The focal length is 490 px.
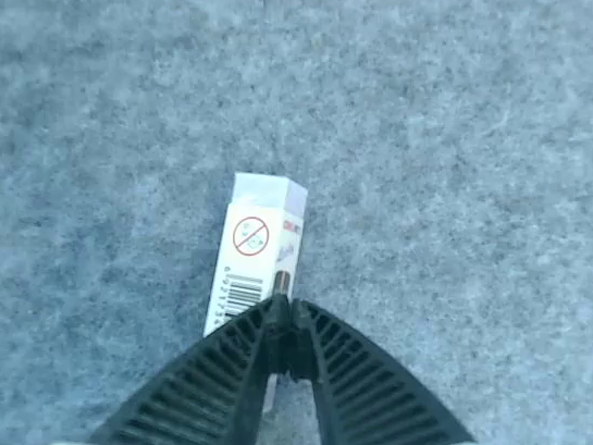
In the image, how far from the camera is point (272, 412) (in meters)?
0.133

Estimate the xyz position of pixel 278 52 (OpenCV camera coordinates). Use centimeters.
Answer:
(-0.6, -5.1, 14.7)

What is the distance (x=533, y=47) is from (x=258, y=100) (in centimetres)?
8.4

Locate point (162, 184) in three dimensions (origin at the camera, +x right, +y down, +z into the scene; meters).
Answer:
(-0.038, -0.011, 0.143)

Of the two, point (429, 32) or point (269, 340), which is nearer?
point (269, 340)

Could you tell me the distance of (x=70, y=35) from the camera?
15.1 centimetres

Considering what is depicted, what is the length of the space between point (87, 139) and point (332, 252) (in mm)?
78

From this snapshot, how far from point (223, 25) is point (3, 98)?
68 mm

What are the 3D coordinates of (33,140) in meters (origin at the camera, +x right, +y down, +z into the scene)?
(-0.076, -0.024, 0.147)

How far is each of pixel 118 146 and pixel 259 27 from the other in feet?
0.180

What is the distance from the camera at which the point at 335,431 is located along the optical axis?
0.083 meters

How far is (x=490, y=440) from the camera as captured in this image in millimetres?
128

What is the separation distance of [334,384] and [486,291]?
6.1 cm

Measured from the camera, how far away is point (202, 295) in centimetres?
13.8

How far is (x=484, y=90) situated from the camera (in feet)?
0.465

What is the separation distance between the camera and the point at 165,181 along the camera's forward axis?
14.3 cm

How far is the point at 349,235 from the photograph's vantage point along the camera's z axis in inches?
5.44

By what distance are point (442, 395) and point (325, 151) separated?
7.5cm

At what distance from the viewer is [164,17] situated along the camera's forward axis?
0.151 m

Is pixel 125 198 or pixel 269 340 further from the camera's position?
pixel 125 198
